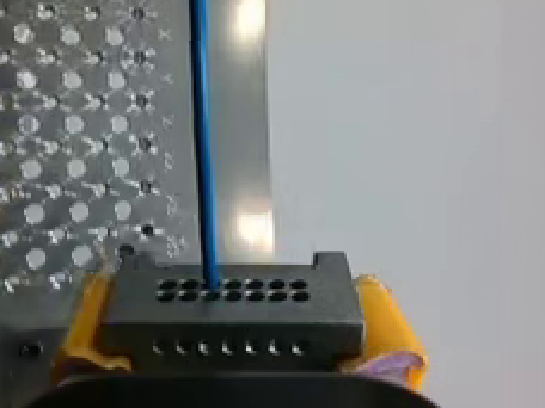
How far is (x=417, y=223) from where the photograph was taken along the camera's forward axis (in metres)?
0.385

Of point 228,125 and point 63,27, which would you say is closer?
point 63,27

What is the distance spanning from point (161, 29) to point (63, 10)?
4.5 centimetres

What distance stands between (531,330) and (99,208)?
24.2 cm

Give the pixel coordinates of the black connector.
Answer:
[233, 306]

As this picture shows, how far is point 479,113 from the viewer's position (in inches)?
15.27

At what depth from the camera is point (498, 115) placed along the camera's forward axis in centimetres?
39.1

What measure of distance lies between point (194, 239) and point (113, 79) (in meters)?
0.083

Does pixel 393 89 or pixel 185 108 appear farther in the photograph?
pixel 393 89

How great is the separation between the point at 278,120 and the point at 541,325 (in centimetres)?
18.4

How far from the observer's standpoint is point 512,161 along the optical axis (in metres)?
0.395

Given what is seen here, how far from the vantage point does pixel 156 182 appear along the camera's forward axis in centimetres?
33.2

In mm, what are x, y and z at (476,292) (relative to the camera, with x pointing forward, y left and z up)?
(394, -109, -47)

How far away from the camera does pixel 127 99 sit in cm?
32.7

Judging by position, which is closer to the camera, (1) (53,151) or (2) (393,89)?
(1) (53,151)

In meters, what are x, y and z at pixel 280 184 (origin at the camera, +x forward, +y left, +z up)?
(0.363, -0.004, 0.010)

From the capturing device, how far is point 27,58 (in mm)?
313

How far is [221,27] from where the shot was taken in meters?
0.340
